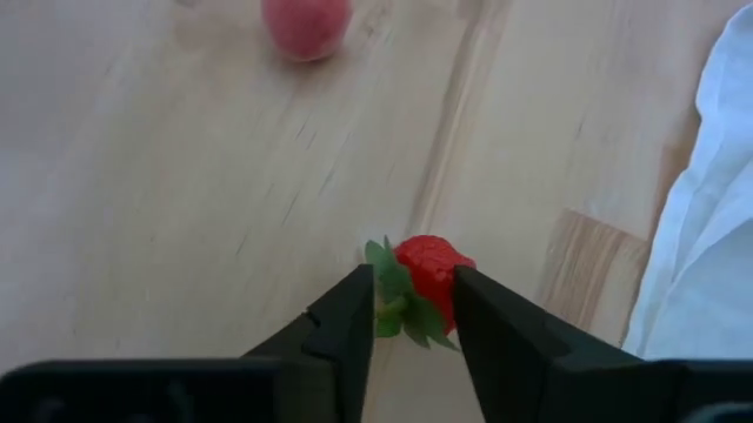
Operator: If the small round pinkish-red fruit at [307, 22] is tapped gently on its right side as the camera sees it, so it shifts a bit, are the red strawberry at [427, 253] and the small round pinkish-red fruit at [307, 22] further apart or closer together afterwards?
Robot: further apart
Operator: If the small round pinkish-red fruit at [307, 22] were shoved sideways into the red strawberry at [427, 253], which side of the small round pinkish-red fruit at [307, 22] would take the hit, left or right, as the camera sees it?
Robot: right
